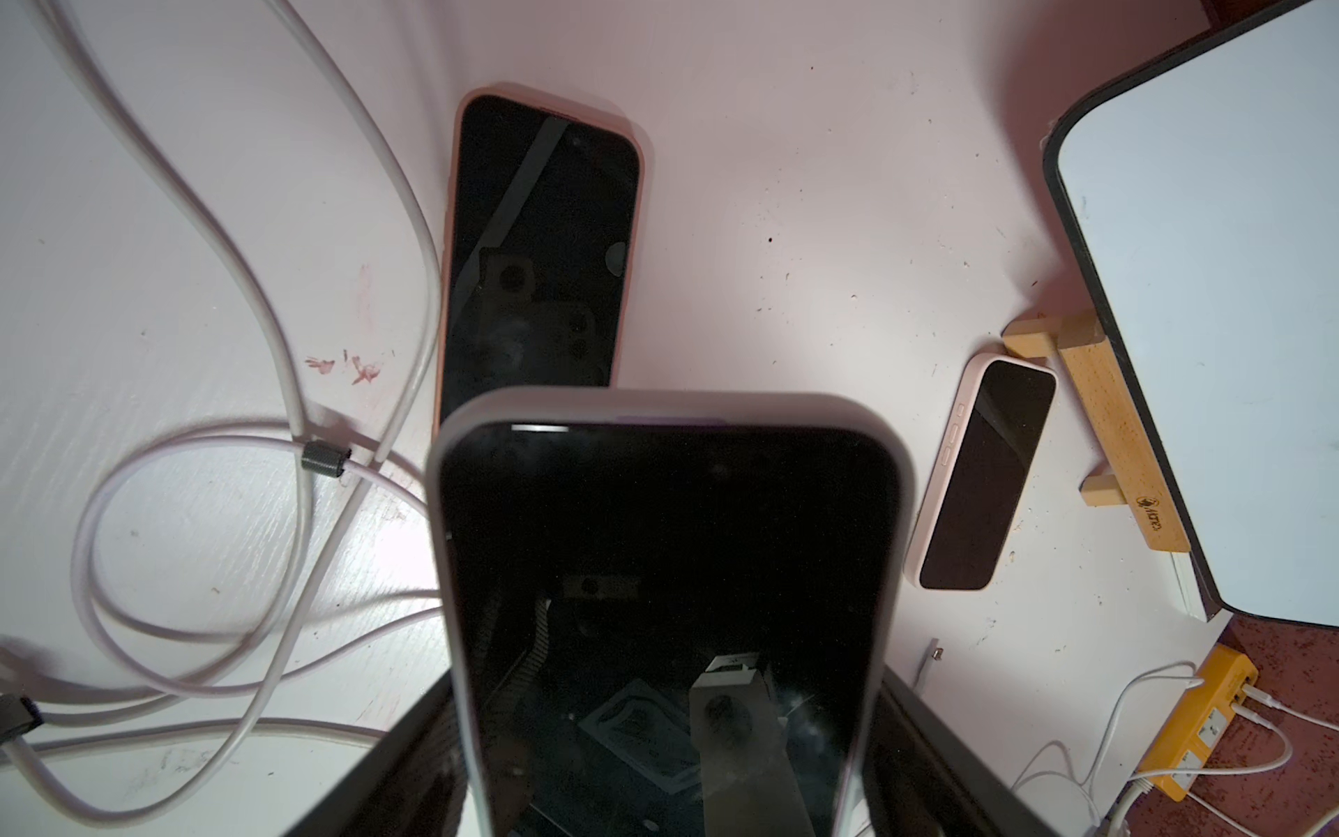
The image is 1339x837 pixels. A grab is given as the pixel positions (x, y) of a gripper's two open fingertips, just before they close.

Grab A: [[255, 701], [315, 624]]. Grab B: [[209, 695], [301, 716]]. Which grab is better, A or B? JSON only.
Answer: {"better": "B", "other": "too_narrow"}

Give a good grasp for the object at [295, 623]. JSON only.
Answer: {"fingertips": [[231, 680], [318, 701]]}

